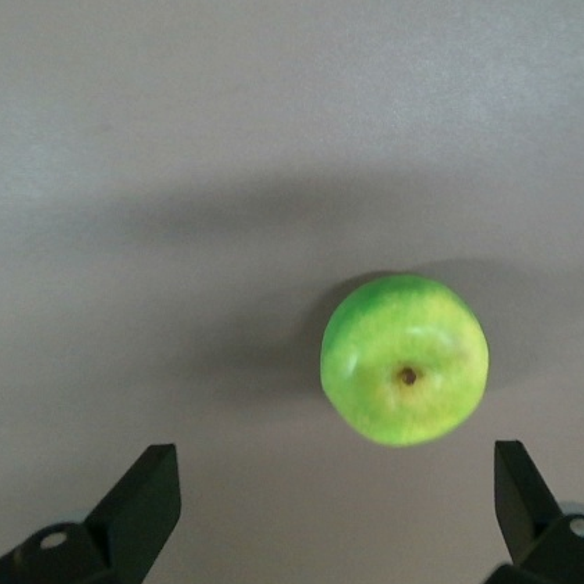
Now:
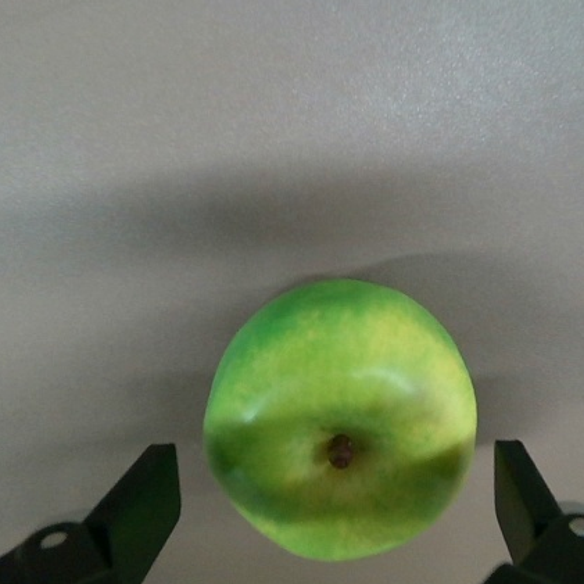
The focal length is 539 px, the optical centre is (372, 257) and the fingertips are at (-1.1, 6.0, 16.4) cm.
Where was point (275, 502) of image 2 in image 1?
[369, 405]
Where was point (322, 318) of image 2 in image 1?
[400, 296]
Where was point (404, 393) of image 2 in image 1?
[447, 342]
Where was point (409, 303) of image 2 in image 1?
[448, 290]
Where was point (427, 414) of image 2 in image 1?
[461, 354]
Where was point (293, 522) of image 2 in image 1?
[379, 417]
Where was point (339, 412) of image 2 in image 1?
[409, 352]
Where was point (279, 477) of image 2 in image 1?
[372, 391]
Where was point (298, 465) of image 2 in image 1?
[384, 384]
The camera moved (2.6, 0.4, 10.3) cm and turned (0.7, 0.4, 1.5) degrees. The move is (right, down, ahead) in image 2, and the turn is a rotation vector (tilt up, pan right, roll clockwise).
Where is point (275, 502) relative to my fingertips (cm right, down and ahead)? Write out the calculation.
Match in image 1: (369, 405)
Lens distortion: small
Without the rotation = (369, 405) rotated by (-0.7, -0.4, -1.5) degrees = (369, 412)
Parallax in x = 369 − 275 = 94 px
Pixels from centre = 369 − 372 = -3 px
Depth = (focal length × move right − pixels from centre × move ahead) ÷ parallax = (539 × 2.6 − (-3) × 10.3) ÷ 94 = (1401.4 − (-30.9)) ÷ 94 = 1432.3 ÷ 94 = 15.2 cm
Right of the camera = (x − centre x) × depth ÷ focal length = (275 − 372) × 15.2 ÷ 539 = -2.7 cm
Down from the camera = (y − centre y) × depth ÷ focal length = (502 − 257) × 15.2 ÷ 539 = 6.9 cm
From the fingertips = (right, down, depth) − fingertips = (-2.7, 6.9, 15.2) − (-1.1, 6.0, 16.4) = (-1.6, 0.9, -1.2) cm
If I closed now, would that point be between the fingertips? yes
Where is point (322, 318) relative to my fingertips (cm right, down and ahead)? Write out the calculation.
Match in image 1: (400, 296)
Lens distortion: small
Without the rotation = (400, 296) rotated by (-0.7, -0.4, -1.5) degrees = (397, 302)
Parallax in x = 397 − 322 = 75 px
Pixels from centre = 397 − 372 = 25 px
Depth = (focal length × move right − pixels from centre × move ahead) ÷ parallax = (539 × 2.6 − 25 × 10.3) ÷ 75 = (1401.4 − 257.5) ÷ 75 = 1143.9 ÷ 75 = 15.3 cm
Right of the camera = (x − centre x) × depth ÷ focal length = (322 − 372) × 15.3 ÷ 539 = -1.4 cm
Down from the camera = (y − centre y) × depth ÷ focal length = (318 − 257) × 15.3 ÷ 539 = 1.7 cm
From the fingertips = (right, down, depth) − fingertips = (-1.4, 1.7, 15.3) − (-1.1, 6.0, 16.4) = (-0.3, -4.3, -1.1) cm
If I closed now, would that point be between the fingertips? no
